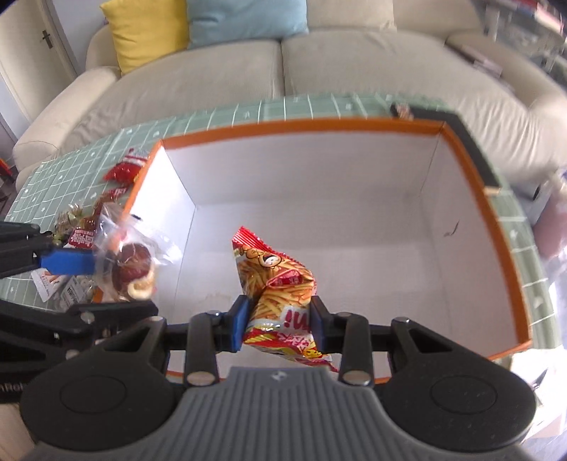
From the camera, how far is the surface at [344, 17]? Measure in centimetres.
Looks like 68.3 centimetres.
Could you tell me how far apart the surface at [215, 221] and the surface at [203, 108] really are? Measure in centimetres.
Best guess: 33.3 centimetres.
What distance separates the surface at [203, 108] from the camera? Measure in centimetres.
It's about 50.7 centimetres away.
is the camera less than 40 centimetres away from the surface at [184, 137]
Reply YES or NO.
YES.
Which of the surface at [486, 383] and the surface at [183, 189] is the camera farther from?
That's the surface at [183, 189].
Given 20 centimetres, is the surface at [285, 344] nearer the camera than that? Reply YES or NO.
YES.
